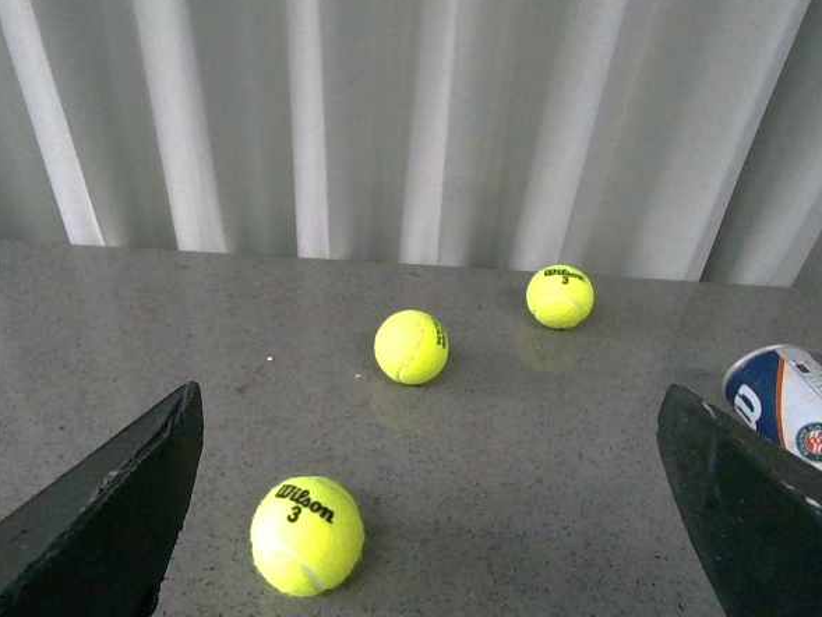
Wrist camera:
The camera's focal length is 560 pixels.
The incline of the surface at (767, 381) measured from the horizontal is 53 deg.
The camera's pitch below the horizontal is 32 deg.
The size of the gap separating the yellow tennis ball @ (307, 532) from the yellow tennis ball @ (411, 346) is 154mm.
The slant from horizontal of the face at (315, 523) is 31 deg.
